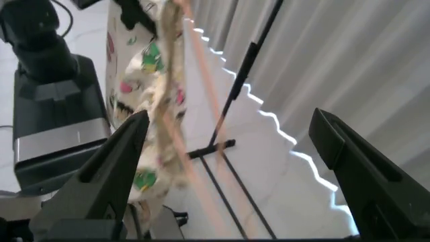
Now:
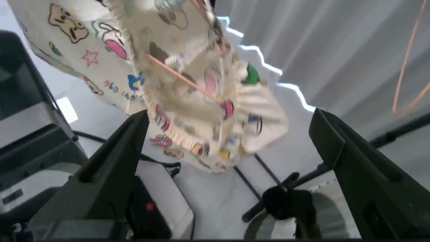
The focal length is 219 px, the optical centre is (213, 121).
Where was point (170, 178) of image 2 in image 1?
[177, 227]
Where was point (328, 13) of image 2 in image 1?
[347, 94]
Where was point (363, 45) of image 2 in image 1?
[380, 127]
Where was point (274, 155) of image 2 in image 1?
[284, 225]
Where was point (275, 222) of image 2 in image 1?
out of view
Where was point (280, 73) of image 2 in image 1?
[295, 142]
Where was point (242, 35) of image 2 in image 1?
[262, 101]
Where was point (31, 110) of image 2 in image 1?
[90, 123]
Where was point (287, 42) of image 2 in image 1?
[305, 114]
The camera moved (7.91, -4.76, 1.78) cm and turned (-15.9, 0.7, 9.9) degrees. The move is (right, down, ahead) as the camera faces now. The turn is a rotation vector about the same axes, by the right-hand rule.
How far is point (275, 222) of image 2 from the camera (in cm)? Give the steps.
Match in image 1: out of view, so can't triangulate
Estimated depth ≈ 73.9 cm
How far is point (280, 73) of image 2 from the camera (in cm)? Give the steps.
Match in image 1: (295, 142)
Lens distortion: small
Without the rotation = (295, 142) rotated by (15.9, -0.7, -9.9) degrees = (291, 66)
Parallax in x = 291 − 280 = 11 px
Pixels from centre = 291 − 213 = 78 px
Depth = (focal length × move right − pixels from centre × move ahead) ÷ parallax = (219 × 7.91 − 78 × 1.78) ÷ 11 = (1732.29 − 138.84) ÷ 11 = 1593.45 ÷ 11 = 144.9 cm
